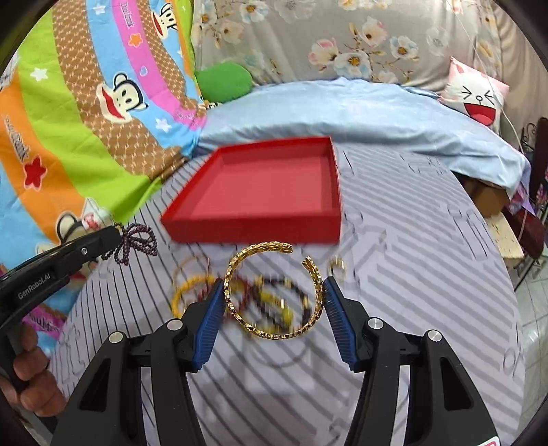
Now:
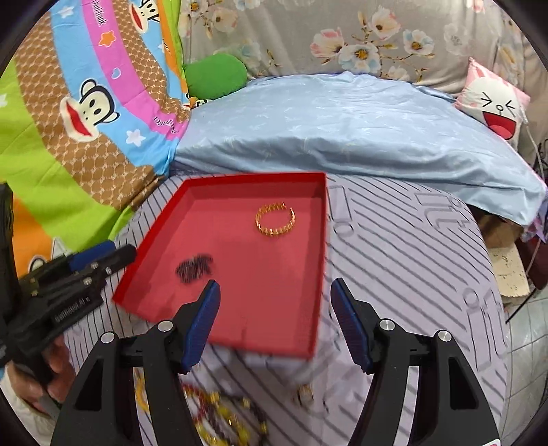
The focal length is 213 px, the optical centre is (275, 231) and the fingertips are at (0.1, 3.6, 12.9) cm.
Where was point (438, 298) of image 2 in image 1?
[425, 209]
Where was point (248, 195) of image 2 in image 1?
[270, 158]
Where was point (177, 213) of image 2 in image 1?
[212, 171]
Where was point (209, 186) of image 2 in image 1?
[238, 152]
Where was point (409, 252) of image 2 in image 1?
[398, 185]
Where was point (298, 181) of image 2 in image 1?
[310, 144]
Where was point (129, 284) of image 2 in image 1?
[175, 212]
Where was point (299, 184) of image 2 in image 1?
[310, 146]
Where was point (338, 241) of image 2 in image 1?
[343, 179]
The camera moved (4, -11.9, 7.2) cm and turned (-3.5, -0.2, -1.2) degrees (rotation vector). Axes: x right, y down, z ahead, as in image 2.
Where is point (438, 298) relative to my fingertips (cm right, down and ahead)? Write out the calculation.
Same point in image 1: (425, 209)
Lens distortion: too large to triangulate
Depth by eye ~ 18.2 cm
Right of the camera ~ 18.8 cm
Down from the camera ~ 7.8 cm
Offset = (right, down, depth) - fingertips = (18.8, 7.8, 18.2) - (0.1, 3.6, 12.9) = (18.7, 4.2, 5.3) cm
If I closed now, would that point be between the fingertips? no
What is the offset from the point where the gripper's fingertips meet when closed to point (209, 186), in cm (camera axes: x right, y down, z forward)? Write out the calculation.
Same point in image 1: (238, 152)
Lens distortion: too large to triangulate
Depth by eye ~ 34.6 cm
Right of the camera ~ -11.3 cm
Down from the camera ~ -7.5 cm
Offset = (right, down, depth) - fingertips = (-11.3, -7.5, 34.6) - (0.1, 3.6, 12.9) = (-11.4, -11.1, 21.7) cm
If I closed now, would that point be between the fingertips? no
